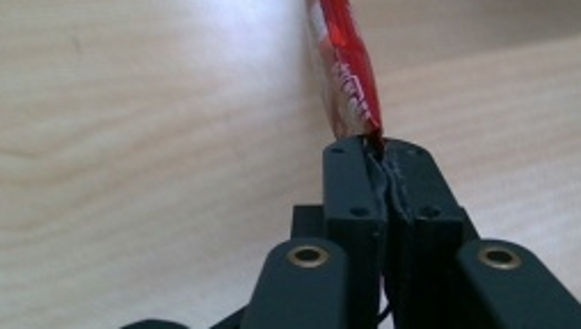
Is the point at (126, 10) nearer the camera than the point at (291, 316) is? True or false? False.
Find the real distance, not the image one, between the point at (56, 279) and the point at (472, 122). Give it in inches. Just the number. 5.5
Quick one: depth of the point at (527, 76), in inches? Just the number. 7.5
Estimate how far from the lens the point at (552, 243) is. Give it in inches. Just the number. 5.8
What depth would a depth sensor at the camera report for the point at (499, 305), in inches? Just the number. 2.5
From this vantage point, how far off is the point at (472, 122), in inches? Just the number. 6.9
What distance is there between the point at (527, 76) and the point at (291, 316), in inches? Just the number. 6.7
